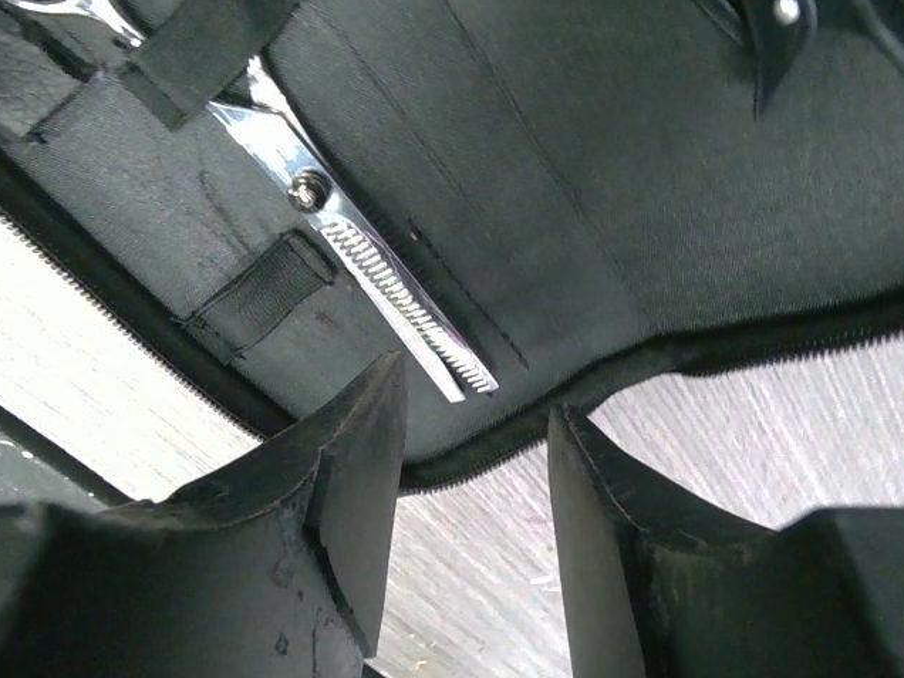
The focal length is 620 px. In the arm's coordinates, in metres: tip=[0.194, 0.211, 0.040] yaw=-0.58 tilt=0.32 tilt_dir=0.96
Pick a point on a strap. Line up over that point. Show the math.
Strap: at (218, 30)
Where the gripper would land: (472, 359)
Offset right in the image ≈ -0.050 m
Offset up in the image ≈ 0.081 m
Image right, in the arm's axes = (cos(yaw), sin(yaw)) = (cos(-0.58), sin(-0.58)) = (0.836, -0.548)
Image up, in the arm's axes = (-sin(yaw), cos(yaw)) = (0.548, 0.836)
Move = offset right × image right + offset up × image up = -0.050 × (0.836, -0.548) + 0.081 × (0.548, 0.836) = (0.003, 0.095) m
Goal = tip + move = (0.194, 0.211) + (0.003, 0.095) = (0.197, 0.306) m
Length of the move = √(0.003² + 0.095²) = 0.095 m
Lined up before the move (within 0.02 m)? 0.095 ≥ 0.02, so no
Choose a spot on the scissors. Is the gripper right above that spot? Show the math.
Scissors: at (260, 122)
Where the gripper would land: (472, 359)
Offset right in the image ≈ -0.044 m
Offset up in the image ≈ 0.064 m
Image right, in the arm's axes = (cos(yaw), sin(yaw)) = (cos(-0.58), sin(-0.58)) = (0.836, -0.548)
Image up, in the arm's axes = (-sin(yaw), cos(yaw)) = (0.548, 0.836)
Move = offset right × image right + offset up × image up = -0.044 × (0.836, -0.548) + 0.064 × (0.548, 0.836) = (-0.002, 0.078) m
Goal = tip + move = (0.194, 0.211) + (-0.002, 0.078) = (0.192, 0.289) m
Length of the move = √((-0.002)² + 0.078²) = 0.078 m
Lined up (within 0.02 m)? 0.078 ≥ 0.02, so no
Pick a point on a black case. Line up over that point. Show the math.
Black case: at (641, 233)
Where the gripper would land: (472, 359)
Offset right in the image ≈ 0.041 m
Offset up in the image ≈ 0.038 m
Image right, in the arm's axes = (cos(yaw), sin(yaw)) = (cos(-0.58), sin(-0.58)) = (0.836, -0.548)
Image up, in the arm's axes = (-sin(yaw), cos(yaw)) = (0.548, 0.836)
Move = offset right × image right + offset up × image up = 0.041 × (0.836, -0.548) + 0.038 × (0.548, 0.836) = (0.055, 0.009) m
Goal = tip + move = (0.194, 0.211) + (0.055, 0.009) = (0.249, 0.220) m
Length of the move = √(0.055² + 0.009²) = 0.056 m
Lined up before the move (within 0.02 m)? 0.056 ≥ 0.02, so no
